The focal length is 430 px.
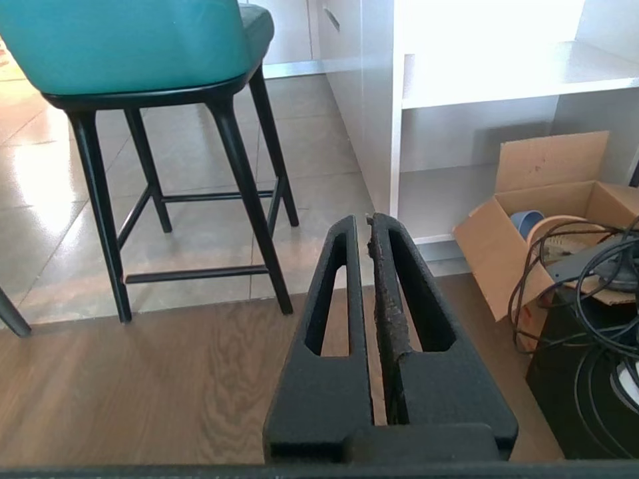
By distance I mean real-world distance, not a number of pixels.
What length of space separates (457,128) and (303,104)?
109.9 centimetres

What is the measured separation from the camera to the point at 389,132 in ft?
2.874

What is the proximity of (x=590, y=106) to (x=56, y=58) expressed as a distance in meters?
1.179

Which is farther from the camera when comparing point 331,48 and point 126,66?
point 331,48

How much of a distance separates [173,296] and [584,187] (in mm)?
1043

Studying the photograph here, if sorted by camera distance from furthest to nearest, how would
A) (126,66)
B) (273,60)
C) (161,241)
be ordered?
1. (273,60)
2. (161,241)
3. (126,66)

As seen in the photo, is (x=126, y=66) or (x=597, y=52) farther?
(x=597, y=52)

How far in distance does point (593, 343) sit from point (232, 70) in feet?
2.287

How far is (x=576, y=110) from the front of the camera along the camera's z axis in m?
1.129

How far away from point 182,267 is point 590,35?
122.5 cm

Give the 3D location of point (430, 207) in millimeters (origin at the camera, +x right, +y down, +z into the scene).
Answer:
(293, -83, 1117)

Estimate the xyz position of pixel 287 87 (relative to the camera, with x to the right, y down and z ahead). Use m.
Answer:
(-0.179, -0.850, 2.400)

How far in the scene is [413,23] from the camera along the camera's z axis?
3.472ft

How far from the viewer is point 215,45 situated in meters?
0.685

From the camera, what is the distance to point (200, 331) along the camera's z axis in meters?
1.018

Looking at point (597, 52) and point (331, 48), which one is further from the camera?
point (331, 48)

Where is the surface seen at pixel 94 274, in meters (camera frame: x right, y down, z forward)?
(-0.630, 0.098, 1.216)

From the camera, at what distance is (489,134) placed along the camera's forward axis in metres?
1.243

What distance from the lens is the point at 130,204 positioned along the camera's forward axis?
1.511 metres

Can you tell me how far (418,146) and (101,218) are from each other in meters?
0.857

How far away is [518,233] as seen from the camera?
2.786 feet

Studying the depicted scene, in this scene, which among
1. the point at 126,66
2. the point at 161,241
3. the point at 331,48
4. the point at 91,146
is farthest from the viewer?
the point at 331,48

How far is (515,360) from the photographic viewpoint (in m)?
0.880
